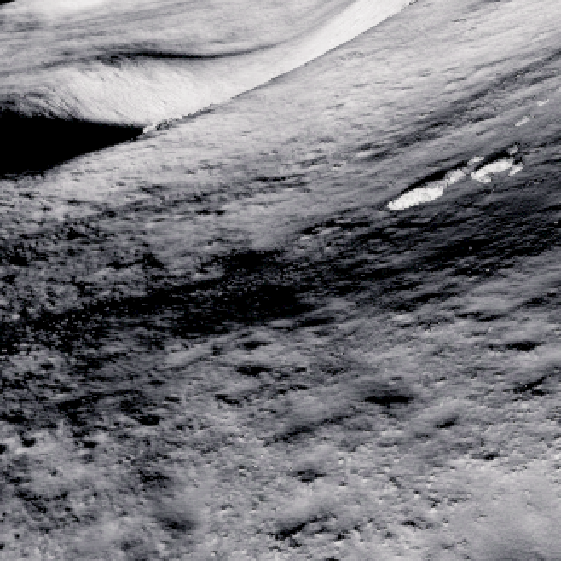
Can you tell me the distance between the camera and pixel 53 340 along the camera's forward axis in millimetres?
20203

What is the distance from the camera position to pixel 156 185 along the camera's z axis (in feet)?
130

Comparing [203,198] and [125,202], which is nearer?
[203,198]

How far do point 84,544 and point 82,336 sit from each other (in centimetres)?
1088

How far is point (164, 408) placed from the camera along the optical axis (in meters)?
12.8

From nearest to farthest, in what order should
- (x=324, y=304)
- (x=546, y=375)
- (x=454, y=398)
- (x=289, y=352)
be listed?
(x=546, y=375)
(x=454, y=398)
(x=289, y=352)
(x=324, y=304)

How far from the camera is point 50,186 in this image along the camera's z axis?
45331 millimetres

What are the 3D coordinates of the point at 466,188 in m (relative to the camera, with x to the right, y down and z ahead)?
(6.12, -2.97, 17.73)

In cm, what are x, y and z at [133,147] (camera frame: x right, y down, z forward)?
(-1234, -1118, 4872)

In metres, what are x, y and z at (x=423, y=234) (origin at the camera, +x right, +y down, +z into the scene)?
(4.16, -1.29, 15.59)

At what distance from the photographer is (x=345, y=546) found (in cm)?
701

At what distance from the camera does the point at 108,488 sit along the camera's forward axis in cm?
1077

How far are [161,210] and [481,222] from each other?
23.8 m

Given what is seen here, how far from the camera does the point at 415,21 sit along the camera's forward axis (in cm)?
4791

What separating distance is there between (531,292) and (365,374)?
3504 millimetres

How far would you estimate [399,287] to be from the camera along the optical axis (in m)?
13.0

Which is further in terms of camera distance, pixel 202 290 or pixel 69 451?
pixel 202 290

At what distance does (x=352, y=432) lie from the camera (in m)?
8.94

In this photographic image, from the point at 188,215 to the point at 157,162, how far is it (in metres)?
13.6

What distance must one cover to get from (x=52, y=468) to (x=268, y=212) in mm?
16983

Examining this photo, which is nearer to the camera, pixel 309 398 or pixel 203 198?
pixel 309 398

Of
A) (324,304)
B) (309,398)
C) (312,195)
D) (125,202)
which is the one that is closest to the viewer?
(309,398)

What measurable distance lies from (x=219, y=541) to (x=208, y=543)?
0.19 metres
